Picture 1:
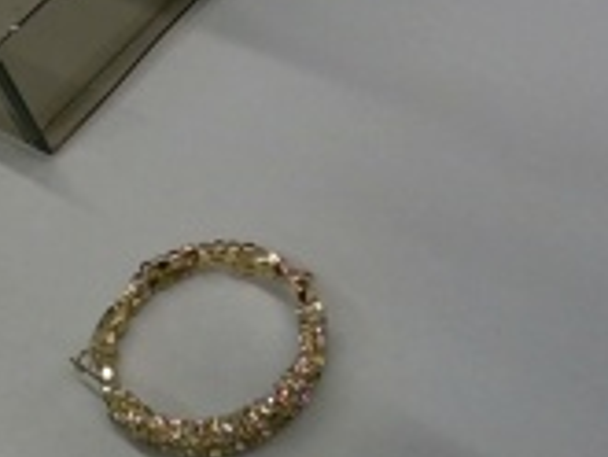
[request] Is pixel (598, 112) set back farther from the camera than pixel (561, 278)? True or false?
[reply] True
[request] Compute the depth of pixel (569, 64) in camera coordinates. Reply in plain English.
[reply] 191 millimeters.
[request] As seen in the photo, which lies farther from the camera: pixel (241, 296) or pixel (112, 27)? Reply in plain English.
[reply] Pixel (112, 27) is deeper.
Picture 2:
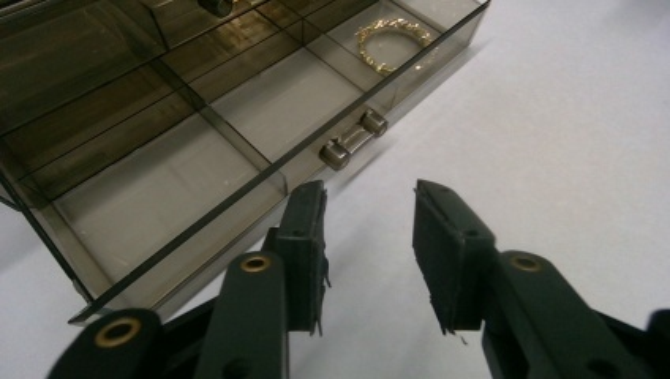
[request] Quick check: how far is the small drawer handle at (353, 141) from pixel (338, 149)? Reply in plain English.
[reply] That's roughly 9 millimeters.
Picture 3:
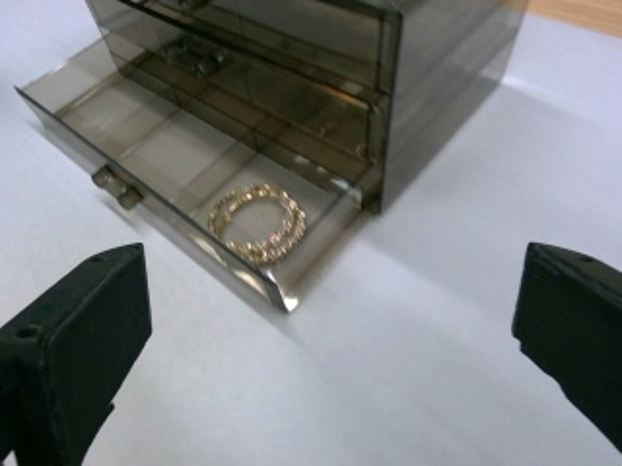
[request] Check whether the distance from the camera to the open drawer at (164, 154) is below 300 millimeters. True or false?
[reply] True
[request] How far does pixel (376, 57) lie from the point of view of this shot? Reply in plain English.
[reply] Its depth is about 146 millimeters.
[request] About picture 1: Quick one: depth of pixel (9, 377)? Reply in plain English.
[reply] That's 152 millimeters.
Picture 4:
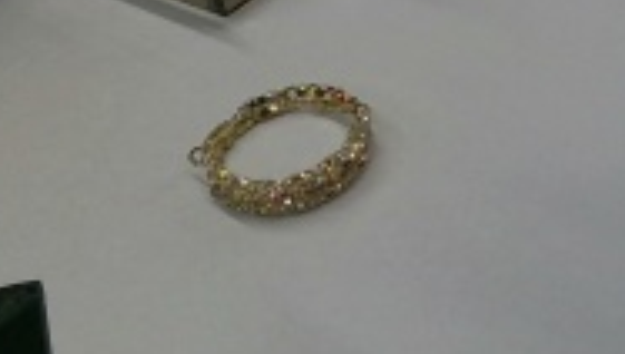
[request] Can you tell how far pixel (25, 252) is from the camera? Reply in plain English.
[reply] Roughly 188 millimeters.
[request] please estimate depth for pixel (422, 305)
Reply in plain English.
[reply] About 150 millimeters from the camera.
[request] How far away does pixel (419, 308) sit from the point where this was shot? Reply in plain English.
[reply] I'd say 150 millimeters.
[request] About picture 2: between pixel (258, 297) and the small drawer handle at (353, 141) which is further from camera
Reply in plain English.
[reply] The small drawer handle at (353, 141), it's more distant.
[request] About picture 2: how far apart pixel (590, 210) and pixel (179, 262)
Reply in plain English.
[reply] About 179 millimeters, straight-line.
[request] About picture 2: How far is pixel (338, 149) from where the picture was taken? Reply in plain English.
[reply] Roughly 144 millimeters.
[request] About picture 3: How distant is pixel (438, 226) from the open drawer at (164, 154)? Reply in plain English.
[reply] Somewhere around 163 millimeters.
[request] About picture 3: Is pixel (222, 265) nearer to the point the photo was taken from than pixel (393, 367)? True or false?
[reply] False
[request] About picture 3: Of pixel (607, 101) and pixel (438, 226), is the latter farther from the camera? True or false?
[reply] False
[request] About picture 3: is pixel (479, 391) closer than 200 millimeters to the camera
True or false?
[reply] True
